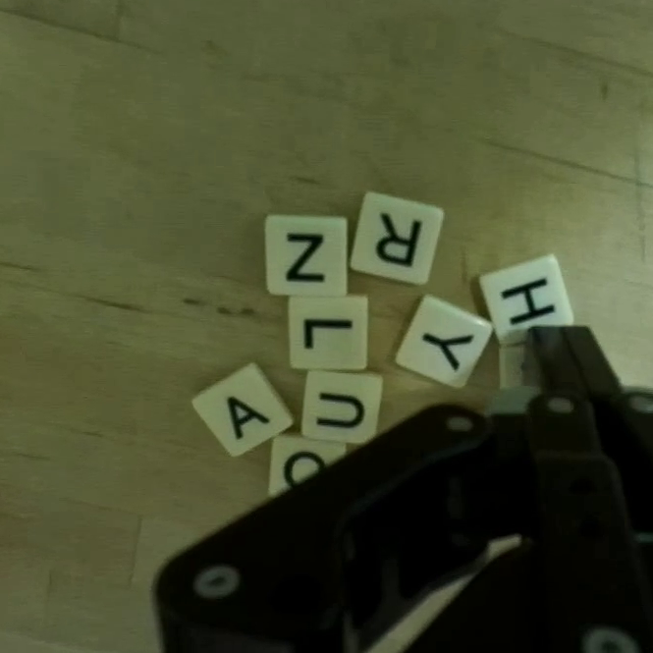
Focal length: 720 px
The true width of the white tile located at 401,224 is 1.9 cm.
